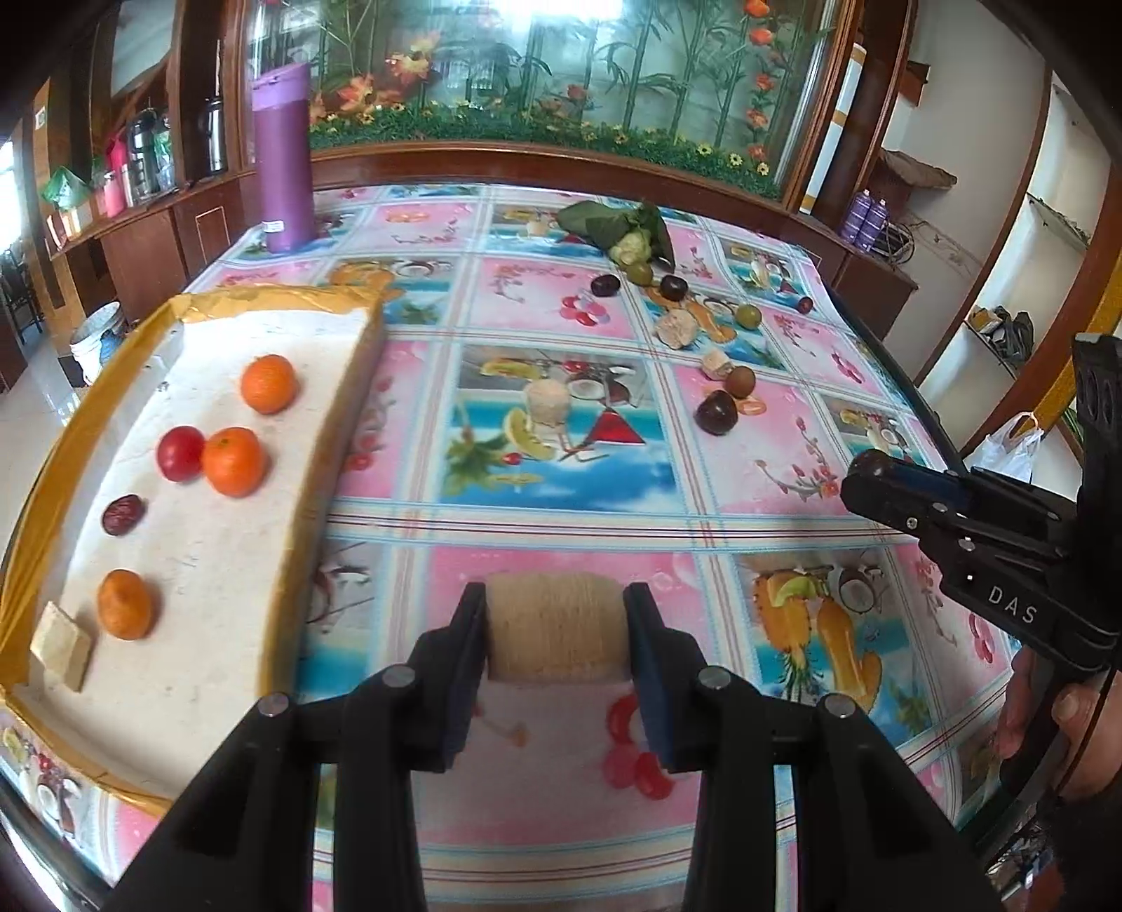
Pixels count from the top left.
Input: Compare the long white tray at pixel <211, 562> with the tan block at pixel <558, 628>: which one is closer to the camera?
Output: the tan block
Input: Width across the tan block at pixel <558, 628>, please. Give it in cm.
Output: 3.4 cm
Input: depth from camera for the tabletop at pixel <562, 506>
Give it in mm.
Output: 208 mm
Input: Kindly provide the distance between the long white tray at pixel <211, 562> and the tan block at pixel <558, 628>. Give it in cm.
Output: 17.3 cm
